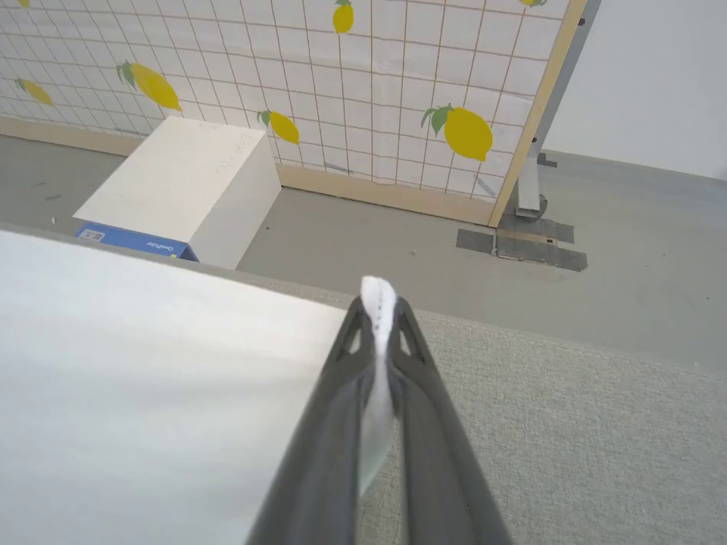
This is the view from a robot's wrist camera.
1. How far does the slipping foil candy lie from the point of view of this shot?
I'd need a view that shows the slipping foil candy, and this one doesn't.
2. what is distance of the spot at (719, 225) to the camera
Depth: 73.6 centimeters.
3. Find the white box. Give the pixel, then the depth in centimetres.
(179, 181), 64.7 centimeters
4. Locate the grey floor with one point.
(676, 250)
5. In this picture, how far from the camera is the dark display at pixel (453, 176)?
I can't tell, because I don't see any dark display.
